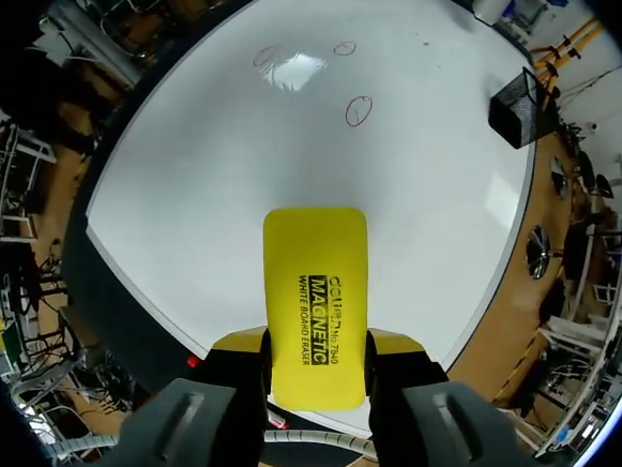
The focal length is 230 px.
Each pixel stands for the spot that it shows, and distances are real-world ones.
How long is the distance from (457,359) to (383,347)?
0.251 meters

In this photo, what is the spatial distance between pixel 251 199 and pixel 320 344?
0.586ft

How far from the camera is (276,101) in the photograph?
0.236m

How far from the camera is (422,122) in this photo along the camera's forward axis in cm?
22.9

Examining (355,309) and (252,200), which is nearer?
(355,309)

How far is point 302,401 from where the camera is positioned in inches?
3.36

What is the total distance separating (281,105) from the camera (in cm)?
23.6

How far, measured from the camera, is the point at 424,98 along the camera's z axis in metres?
0.230

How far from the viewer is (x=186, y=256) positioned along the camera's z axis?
9.12 inches

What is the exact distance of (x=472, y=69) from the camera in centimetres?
23.0

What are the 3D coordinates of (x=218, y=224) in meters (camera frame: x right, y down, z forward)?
(-0.100, -0.010, 0.232)

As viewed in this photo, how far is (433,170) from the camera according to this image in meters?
0.227

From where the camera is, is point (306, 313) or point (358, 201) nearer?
point (306, 313)

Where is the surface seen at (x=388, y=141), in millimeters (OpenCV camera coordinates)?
(86, -104, 230)

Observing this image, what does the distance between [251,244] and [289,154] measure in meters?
0.104

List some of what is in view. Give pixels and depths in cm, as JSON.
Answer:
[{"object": "eraser", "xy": [316, 294], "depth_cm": 9.2}]

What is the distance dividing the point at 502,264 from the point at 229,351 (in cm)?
32.1
